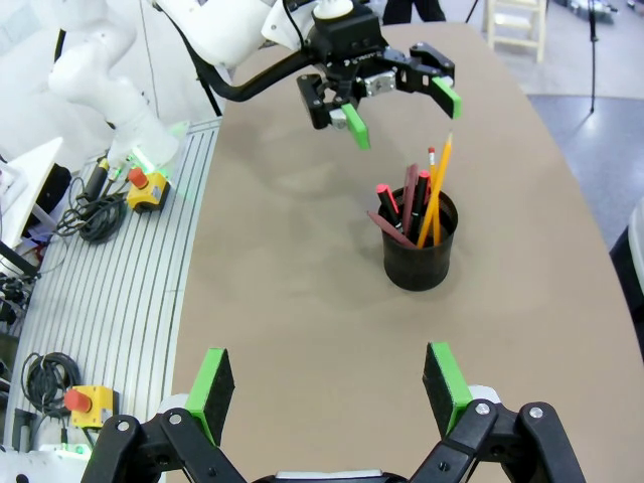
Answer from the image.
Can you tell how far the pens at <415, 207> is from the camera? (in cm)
It's roughly 39.6cm from the lens.
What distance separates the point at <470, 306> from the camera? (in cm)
About 40.5cm from the camera.
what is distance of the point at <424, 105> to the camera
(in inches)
Close to 23.8in.
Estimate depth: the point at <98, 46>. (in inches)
The depth is 22.7in.
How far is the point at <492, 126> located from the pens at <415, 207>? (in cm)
About 29.1cm, straight-line.
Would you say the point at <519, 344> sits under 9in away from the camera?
no
